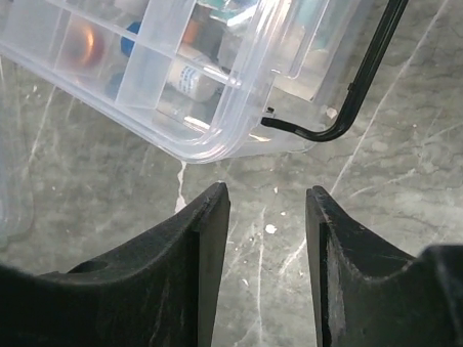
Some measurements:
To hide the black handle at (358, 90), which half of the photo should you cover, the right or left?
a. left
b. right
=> b.
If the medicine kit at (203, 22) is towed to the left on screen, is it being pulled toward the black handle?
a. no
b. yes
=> a.
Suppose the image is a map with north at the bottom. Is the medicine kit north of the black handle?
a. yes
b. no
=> b.
